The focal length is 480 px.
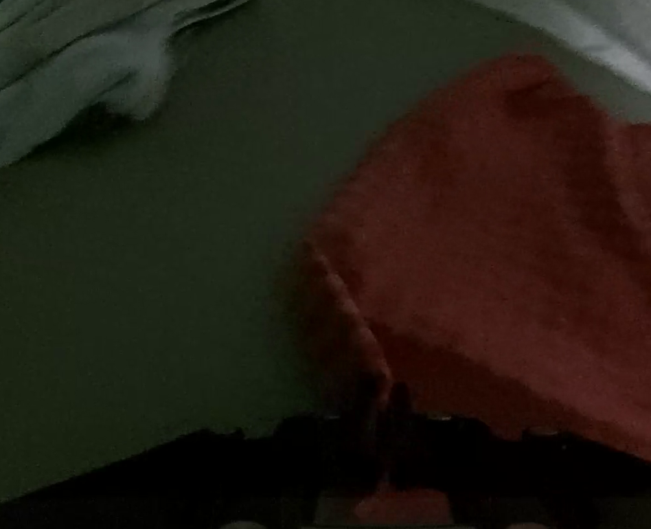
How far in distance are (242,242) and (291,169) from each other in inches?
2.19

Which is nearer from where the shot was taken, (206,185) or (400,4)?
(206,185)

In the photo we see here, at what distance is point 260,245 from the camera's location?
0.23 m

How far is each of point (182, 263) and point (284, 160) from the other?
85 millimetres

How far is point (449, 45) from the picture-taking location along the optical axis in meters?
0.39

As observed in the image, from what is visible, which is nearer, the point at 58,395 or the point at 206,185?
the point at 58,395

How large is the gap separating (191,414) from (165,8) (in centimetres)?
25.6

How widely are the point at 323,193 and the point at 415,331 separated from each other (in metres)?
0.09

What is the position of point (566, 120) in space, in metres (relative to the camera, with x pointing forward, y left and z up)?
(0.304, -0.168, 0.105)

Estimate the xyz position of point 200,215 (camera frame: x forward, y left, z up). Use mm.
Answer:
(230, 61, 24)

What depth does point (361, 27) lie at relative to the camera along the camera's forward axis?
370mm

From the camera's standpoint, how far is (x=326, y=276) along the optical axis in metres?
0.21

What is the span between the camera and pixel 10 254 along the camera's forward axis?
198 mm

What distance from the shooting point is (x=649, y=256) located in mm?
251

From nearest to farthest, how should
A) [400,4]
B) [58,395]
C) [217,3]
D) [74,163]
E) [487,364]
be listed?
[58,395] < [487,364] < [74,163] < [217,3] < [400,4]

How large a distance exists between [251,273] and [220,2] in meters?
0.24

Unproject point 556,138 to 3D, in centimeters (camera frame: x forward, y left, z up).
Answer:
(29.6, -15.5, 8.8)

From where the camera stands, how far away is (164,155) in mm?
249

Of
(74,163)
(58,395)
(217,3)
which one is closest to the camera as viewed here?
(58,395)

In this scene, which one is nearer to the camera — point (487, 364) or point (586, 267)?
point (487, 364)

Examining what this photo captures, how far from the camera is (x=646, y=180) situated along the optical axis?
298 millimetres

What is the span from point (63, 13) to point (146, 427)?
0.729ft

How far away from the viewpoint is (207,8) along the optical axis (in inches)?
12.54
